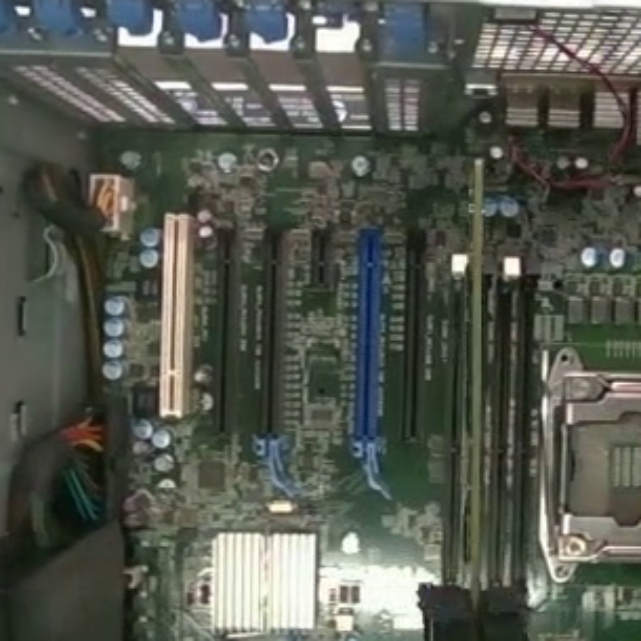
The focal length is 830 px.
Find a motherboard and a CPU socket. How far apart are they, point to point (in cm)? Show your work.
Motherboard: at (381, 412), depth ≈ 36.3 cm
CPU socket: at (629, 484), depth ≈ 36.4 cm
Difference across the image ≈ 11.3 cm
Depth difference = 36.4 - 36.3 = 0.1 cm
Straight-line distance = √(difference across the image² + depth difference²) = √(11.3² + 0.1²) = 11.3 cm
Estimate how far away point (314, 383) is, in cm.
36.2
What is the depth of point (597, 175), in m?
0.366
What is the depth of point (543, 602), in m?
0.364
